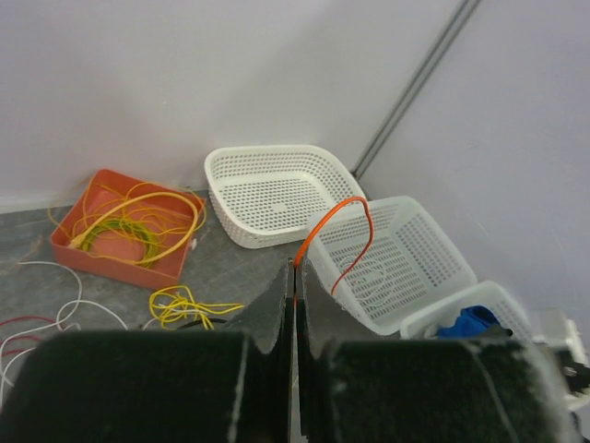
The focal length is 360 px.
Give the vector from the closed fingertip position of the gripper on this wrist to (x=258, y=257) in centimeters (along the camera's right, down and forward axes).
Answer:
(-8.3, 5.0, 58.6)

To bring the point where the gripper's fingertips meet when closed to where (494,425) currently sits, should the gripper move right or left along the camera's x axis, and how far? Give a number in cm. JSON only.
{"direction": "right", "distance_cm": 1.7}

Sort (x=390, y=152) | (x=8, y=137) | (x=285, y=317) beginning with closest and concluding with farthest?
(x=285, y=317) < (x=8, y=137) < (x=390, y=152)

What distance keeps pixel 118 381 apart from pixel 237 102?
28.43 inches

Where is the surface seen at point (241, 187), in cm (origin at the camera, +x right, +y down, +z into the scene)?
(-13.8, -8.2, 83.9)

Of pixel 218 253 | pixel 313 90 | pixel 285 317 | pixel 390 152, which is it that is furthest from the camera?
pixel 390 152

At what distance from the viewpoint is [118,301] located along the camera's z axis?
0.573m

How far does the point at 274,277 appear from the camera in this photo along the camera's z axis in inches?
28.28

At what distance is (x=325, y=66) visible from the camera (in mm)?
737

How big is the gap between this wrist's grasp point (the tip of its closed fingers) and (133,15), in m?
0.518

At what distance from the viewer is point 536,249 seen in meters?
0.742

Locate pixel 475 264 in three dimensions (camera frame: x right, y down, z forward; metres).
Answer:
(0.415, 0.098, 0.853)

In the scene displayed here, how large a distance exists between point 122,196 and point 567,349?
2.312ft

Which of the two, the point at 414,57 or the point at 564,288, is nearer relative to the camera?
the point at 564,288

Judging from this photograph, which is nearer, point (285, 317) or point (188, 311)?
point (285, 317)

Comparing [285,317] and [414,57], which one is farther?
[414,57]

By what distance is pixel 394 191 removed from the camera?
39.77 inches

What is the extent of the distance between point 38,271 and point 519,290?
0.916 meters

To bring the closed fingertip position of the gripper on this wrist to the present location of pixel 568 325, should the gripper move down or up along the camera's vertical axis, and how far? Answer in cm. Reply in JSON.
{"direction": "down", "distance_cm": 5.5}

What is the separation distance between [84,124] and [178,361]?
67.0 cm

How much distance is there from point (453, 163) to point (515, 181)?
14.8 centimetres

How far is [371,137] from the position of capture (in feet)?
3.332

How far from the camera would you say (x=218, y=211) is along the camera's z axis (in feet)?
2.360

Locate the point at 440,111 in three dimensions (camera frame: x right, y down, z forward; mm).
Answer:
(335, -268, 862)

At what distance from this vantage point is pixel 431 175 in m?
0.909

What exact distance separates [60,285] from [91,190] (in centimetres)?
17.7

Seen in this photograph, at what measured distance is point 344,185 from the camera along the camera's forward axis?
901 millimetres
